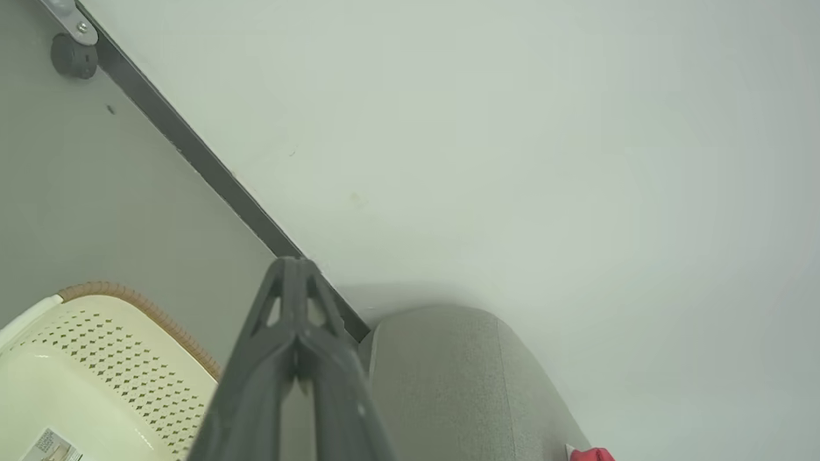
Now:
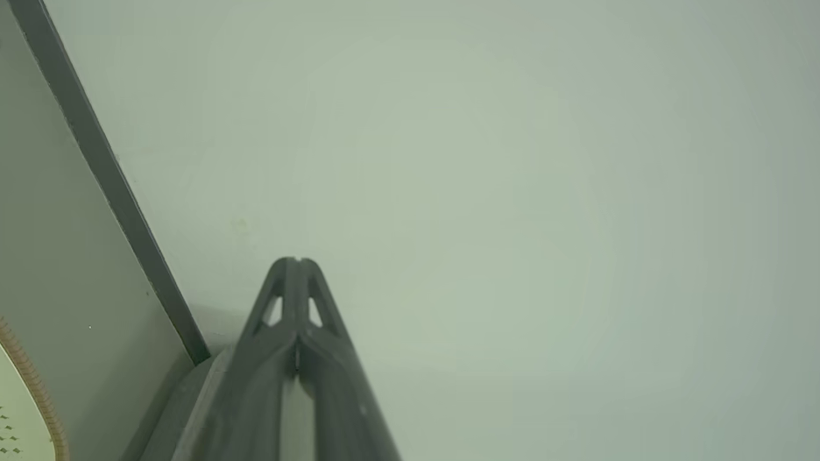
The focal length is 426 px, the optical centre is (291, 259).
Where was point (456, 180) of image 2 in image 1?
[582, 62]
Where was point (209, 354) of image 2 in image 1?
[368, 329]
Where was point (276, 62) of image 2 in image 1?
[344, 22]
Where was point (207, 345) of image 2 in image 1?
[363, 321]
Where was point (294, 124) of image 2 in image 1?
[382, 75]
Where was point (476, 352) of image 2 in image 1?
[670, 251]
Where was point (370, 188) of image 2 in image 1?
[483, 109]
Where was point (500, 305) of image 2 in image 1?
[685, 187]
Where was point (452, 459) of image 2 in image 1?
[675, 381]
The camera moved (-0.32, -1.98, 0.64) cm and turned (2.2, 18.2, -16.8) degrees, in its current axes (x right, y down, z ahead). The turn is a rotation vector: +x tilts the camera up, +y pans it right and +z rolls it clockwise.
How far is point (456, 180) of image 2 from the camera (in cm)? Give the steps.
Match in image 1: (582, 62)
Lens distortion: too large to triangulate
Depth by eye: about 60.7 cm
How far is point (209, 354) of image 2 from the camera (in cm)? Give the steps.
Match in image 1: (368, 329)
Lens distortion: small
Without the rotation = (368, 329) rotated by (-2.2, -18.2, 16.8) degrees = (207, 345)
Parallax in y = 345 - 354 = -9 px, too small to triangulate
Depth by eye: about 91.9 cm
